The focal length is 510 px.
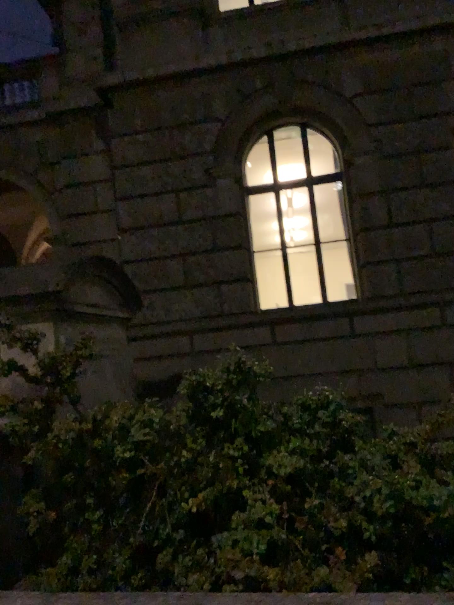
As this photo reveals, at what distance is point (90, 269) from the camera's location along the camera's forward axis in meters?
4.27

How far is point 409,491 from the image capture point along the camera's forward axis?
4.25 feet

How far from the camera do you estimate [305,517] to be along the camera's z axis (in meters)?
1.43

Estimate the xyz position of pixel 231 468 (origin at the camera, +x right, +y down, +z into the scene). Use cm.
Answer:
(2, 53, 155)

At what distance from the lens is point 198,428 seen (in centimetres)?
167

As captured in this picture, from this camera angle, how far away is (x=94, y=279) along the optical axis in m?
4.33

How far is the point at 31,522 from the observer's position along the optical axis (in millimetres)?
2443

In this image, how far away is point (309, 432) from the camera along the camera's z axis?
5.81 ft

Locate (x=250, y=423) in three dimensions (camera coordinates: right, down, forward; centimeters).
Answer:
(8, 41, 162)

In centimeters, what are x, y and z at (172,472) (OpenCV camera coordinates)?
(-16, 54, 155)

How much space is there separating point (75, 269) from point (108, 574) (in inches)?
106

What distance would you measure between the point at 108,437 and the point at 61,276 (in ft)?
8.30

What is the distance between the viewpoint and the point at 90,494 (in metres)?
2.12

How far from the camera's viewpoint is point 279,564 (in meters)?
1.31
